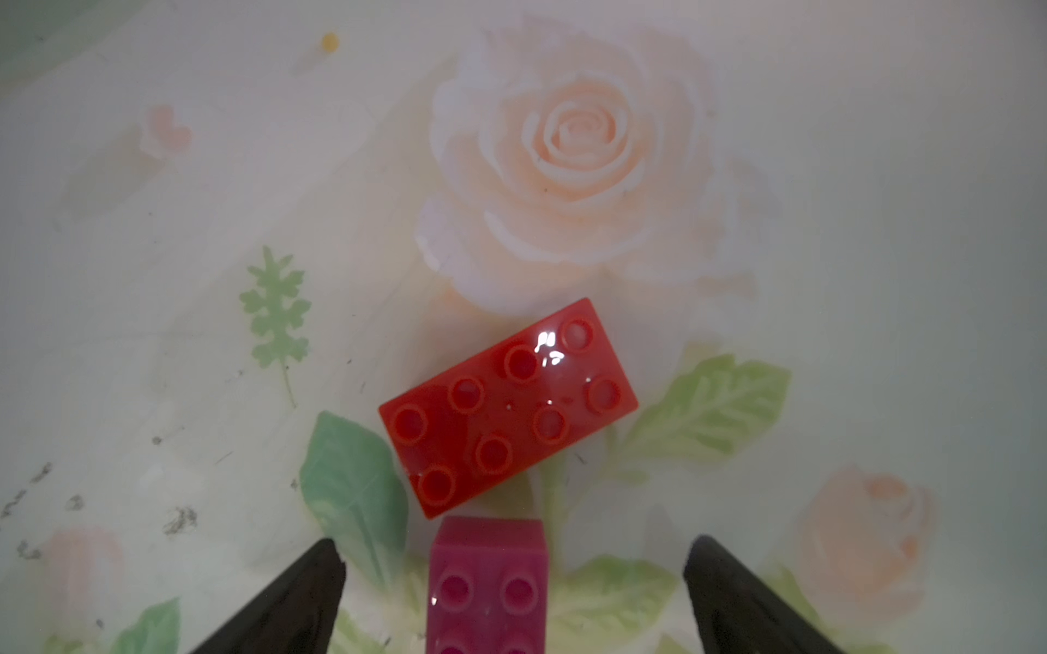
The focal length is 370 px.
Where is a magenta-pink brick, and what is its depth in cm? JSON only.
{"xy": [488, 557], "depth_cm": 8.6}
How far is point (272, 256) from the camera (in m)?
0.12
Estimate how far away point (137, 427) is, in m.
0.12
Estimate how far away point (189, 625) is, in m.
0.11
